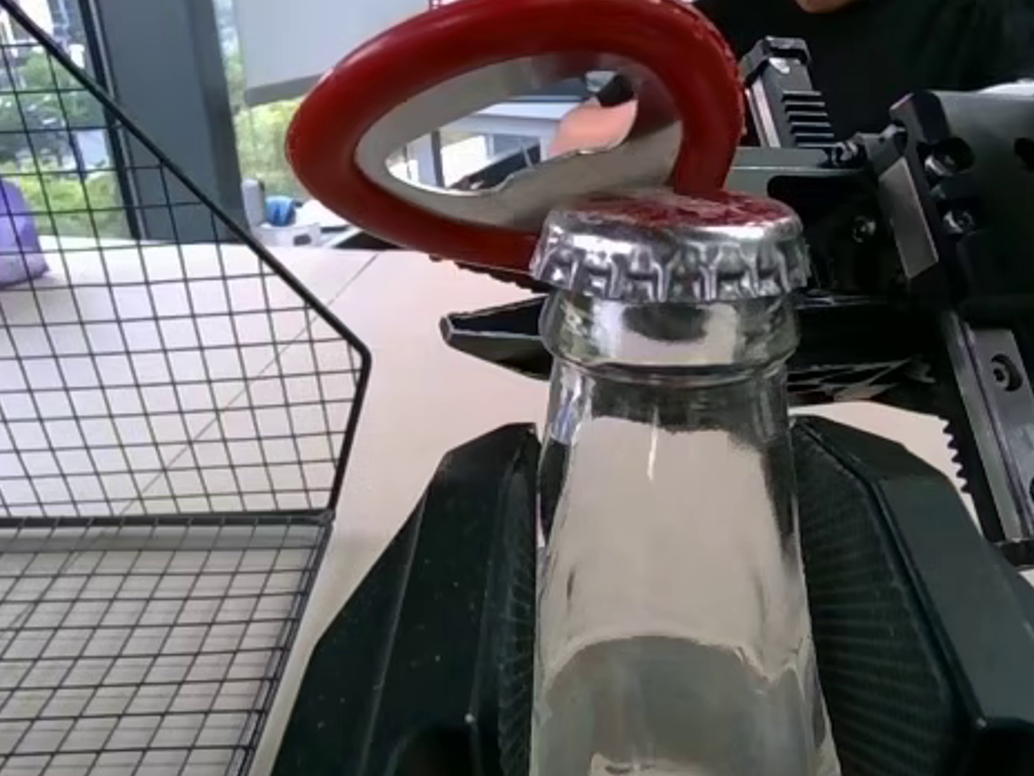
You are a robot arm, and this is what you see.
- What's the overall length of the metal cap near 645,247 (millimeters)? No need to be exact. Say it as you would aloud.
- twenty-five millimetres
- how far between the metal cap near 645,247 and the red bottle opener near 468,54
Use millimeters. No need to be exact. Say it as you would aloud.
- twenty-four millimetres
